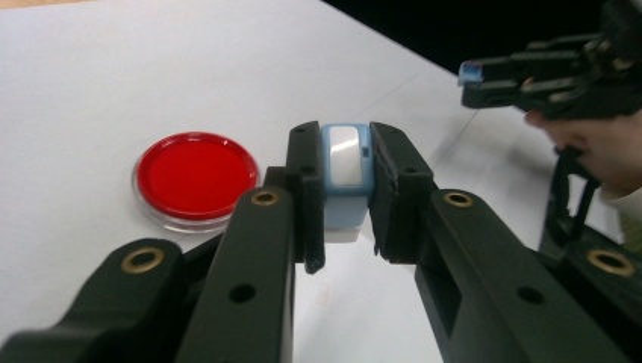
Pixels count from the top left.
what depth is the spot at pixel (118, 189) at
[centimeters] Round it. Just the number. 21
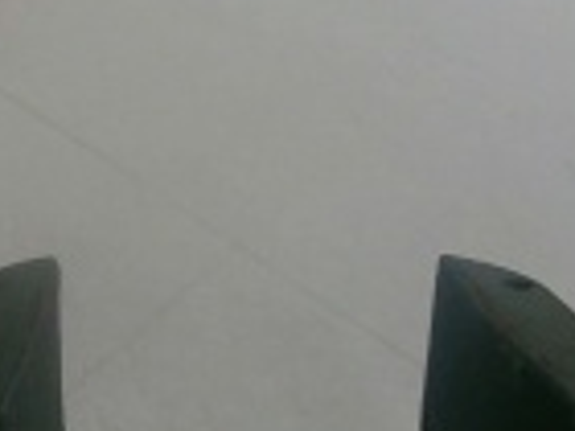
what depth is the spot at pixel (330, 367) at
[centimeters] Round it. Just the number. 18
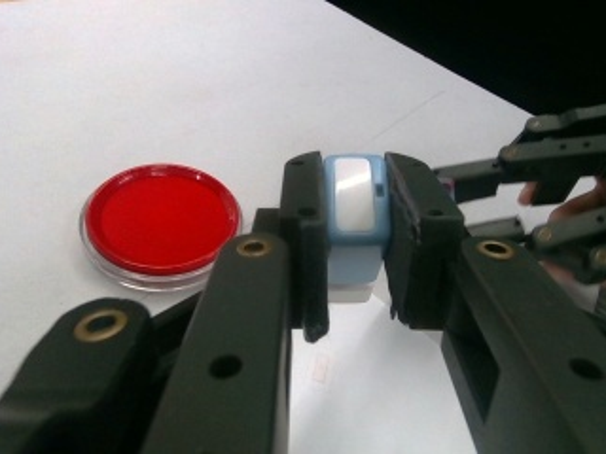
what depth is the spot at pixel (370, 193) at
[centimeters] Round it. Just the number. 10
